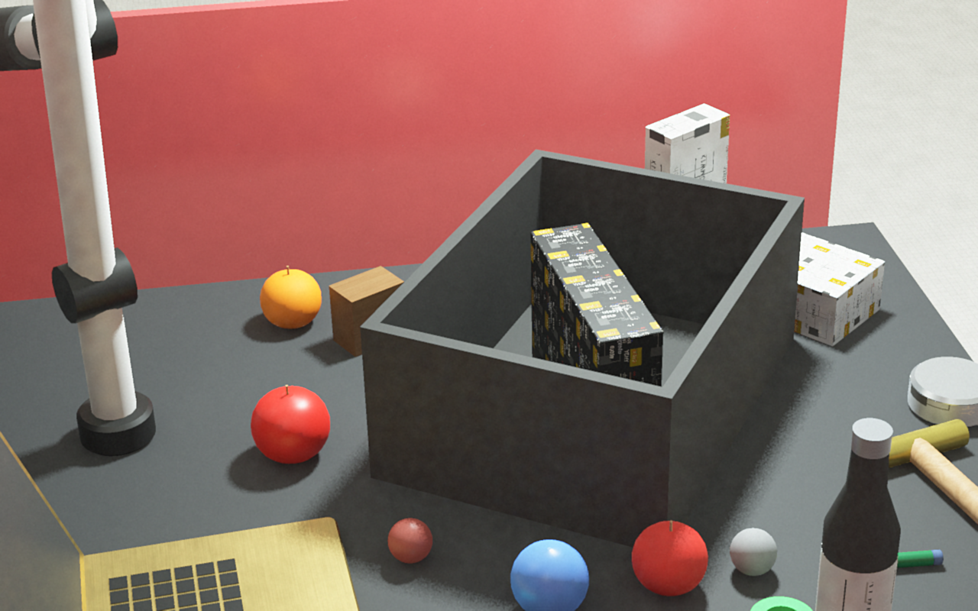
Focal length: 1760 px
- Compute the depth of the hammer near (935, 463) in camera coordinates. In m, please. Digits only.
= 1.65
- depth from camera for the ball near (549, 577)
In m, please. Digits only.
= 1.47
- Where along the depth axis is the spot at (732, 163), counting from the camera? In m, please. Digits only.
= 2.25
